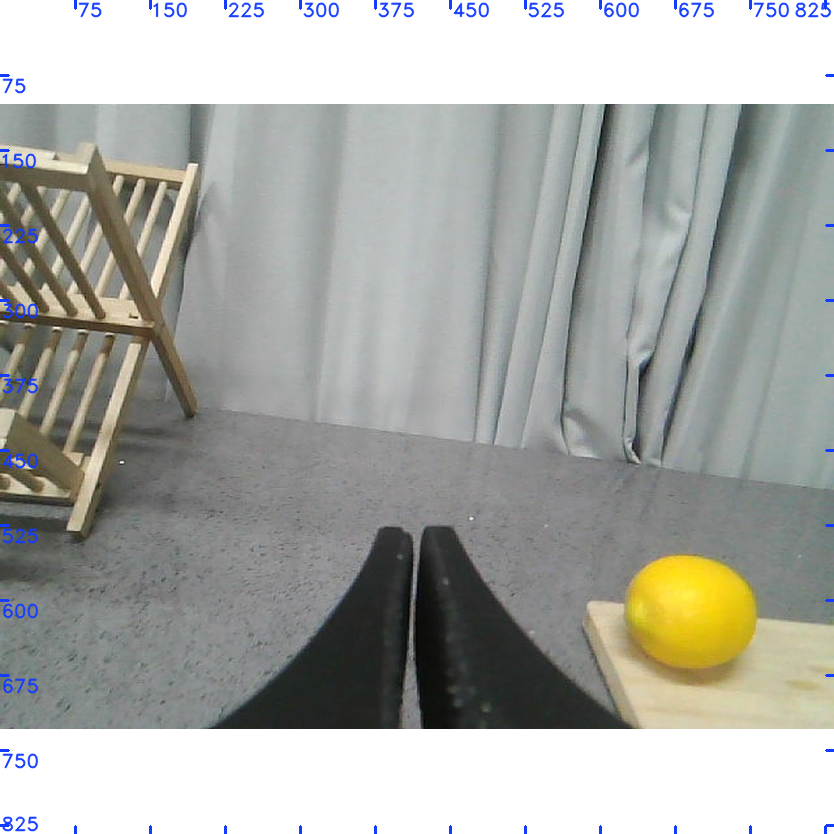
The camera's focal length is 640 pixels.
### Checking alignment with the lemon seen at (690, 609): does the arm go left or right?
right

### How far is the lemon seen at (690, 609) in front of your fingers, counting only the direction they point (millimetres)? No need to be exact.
around 211 millimetres

